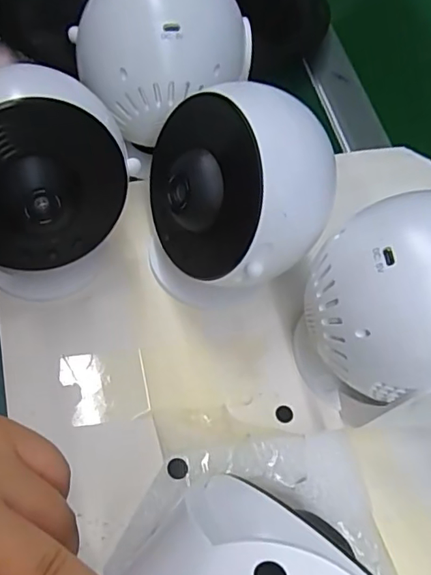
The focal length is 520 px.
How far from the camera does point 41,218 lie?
0.265m

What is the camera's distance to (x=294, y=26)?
1.529 feet

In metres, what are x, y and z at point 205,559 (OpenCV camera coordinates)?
(-0.004, 0.085, 0.154)

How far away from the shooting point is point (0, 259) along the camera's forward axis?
0.283m

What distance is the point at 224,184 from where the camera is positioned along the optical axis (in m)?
0.277

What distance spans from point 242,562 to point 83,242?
0.669 ft

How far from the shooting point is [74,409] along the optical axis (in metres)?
0.292

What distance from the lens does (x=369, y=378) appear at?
0.259 m

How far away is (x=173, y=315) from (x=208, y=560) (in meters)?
0.200

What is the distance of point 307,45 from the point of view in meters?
0.477

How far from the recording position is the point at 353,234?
0.272m

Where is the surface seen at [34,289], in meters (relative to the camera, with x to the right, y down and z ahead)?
(-0.121, 0.003, 0.327)

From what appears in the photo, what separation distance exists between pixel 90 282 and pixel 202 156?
116 millimetres

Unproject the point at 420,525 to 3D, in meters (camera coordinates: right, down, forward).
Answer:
(0.111, 0.133, 0.293)

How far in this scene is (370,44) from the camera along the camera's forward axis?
2.622ft

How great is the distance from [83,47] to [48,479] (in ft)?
0.915
